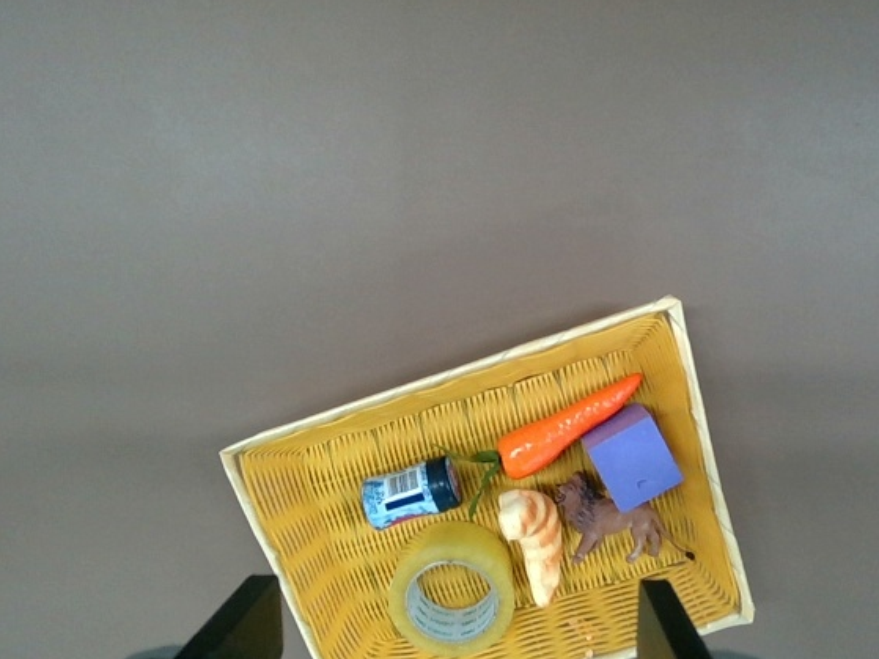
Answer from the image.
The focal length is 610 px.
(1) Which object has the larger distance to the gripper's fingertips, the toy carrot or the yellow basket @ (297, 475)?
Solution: The yellow basket
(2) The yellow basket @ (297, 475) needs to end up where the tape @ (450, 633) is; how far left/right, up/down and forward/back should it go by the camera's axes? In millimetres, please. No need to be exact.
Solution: Right 139 millimeters, down 144 millimeters, back 1 millimeter
